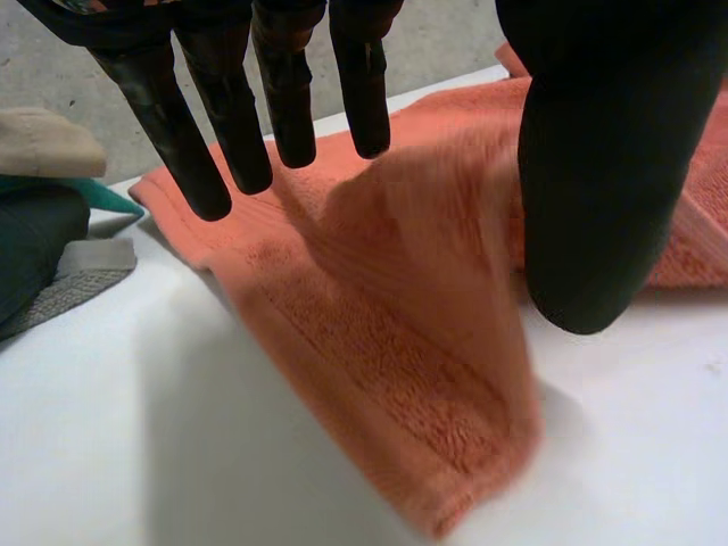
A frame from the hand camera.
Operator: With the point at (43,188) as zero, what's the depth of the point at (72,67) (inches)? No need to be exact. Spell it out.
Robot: ten inches
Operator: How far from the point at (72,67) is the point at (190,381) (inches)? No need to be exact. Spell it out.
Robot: twenty inches
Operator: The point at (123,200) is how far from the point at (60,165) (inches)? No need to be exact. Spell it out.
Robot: four inches
